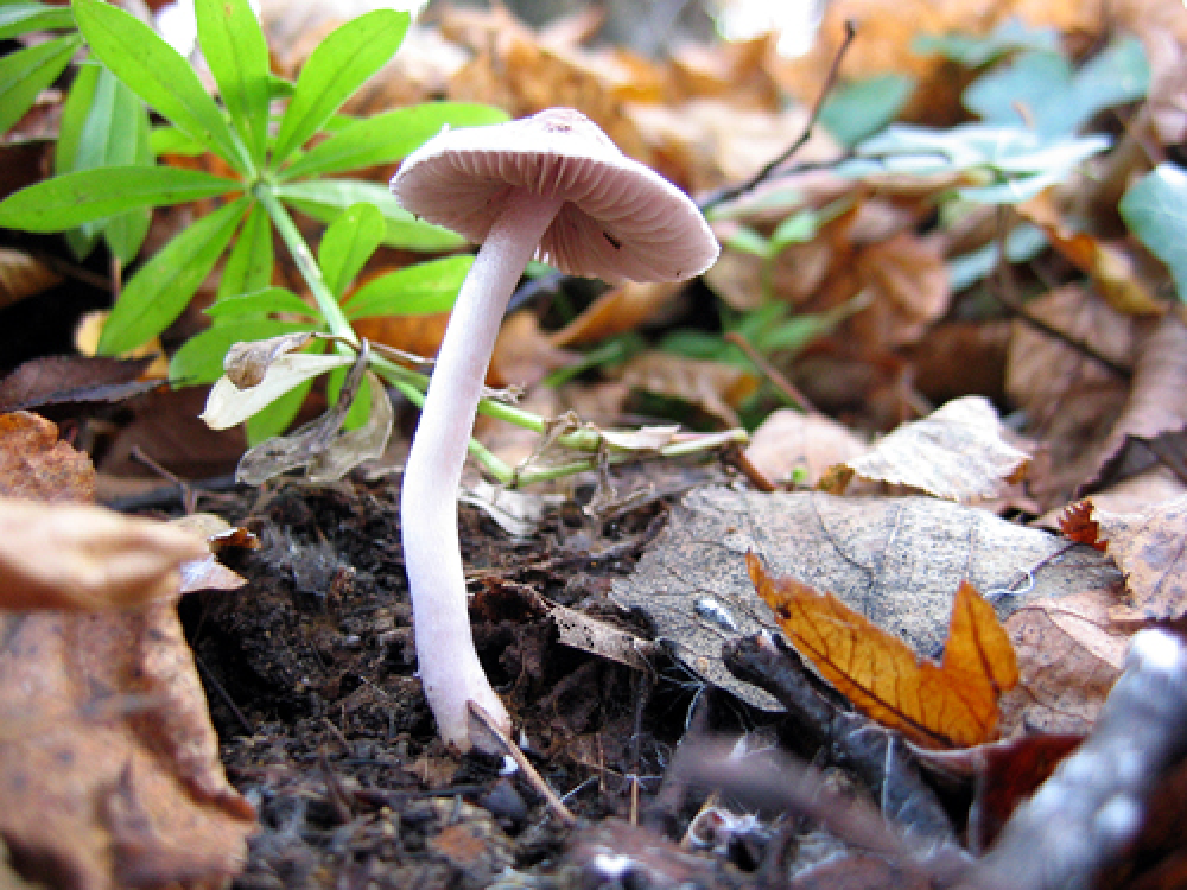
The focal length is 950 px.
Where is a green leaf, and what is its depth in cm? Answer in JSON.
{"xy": [388, 136], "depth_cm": 11.1}
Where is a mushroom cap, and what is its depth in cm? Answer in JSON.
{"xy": [573, 172], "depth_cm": 8.3}
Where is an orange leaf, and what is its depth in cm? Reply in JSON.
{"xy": [896, 665], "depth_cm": 7.4}
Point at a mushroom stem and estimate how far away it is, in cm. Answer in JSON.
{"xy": [447, 463], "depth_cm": 8.7}
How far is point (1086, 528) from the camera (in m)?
0.096
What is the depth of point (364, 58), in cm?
10.4
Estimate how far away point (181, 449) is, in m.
0.127
